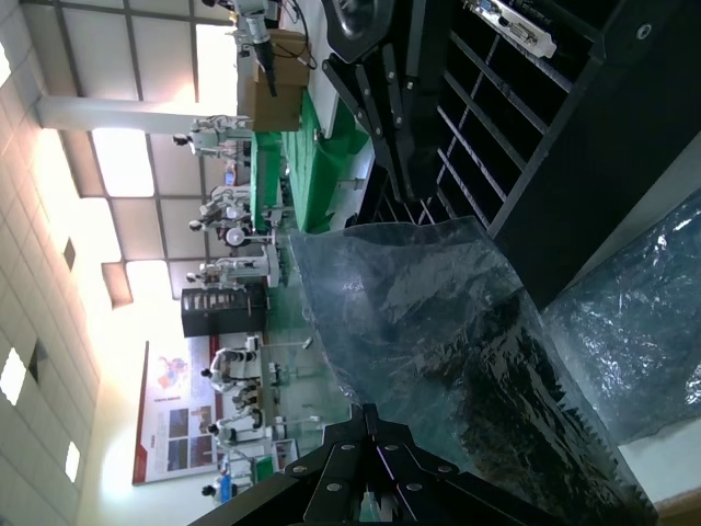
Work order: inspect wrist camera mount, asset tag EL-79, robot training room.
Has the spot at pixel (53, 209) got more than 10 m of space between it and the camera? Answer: No.
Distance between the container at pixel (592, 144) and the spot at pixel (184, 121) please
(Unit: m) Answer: 6.45 m.
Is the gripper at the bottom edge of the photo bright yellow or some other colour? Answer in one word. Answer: Black
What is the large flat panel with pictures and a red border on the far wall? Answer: a poster or display board
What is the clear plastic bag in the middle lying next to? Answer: a black slatted rack or crate
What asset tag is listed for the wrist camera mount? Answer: EL-79
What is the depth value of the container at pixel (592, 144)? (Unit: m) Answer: 0.34 m.
